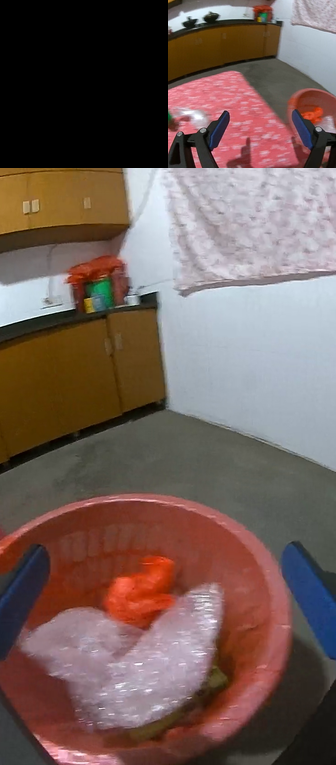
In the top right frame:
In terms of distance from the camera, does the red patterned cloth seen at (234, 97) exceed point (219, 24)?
No.
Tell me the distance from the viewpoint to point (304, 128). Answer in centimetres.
Roughly 6.7cm.
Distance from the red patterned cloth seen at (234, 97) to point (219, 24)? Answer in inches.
Roughly 52.4in.
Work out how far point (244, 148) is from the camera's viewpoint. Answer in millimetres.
Roughly 143mm.
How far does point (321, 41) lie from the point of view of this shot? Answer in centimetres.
Roughly 92.6cm.
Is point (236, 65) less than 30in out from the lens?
No.
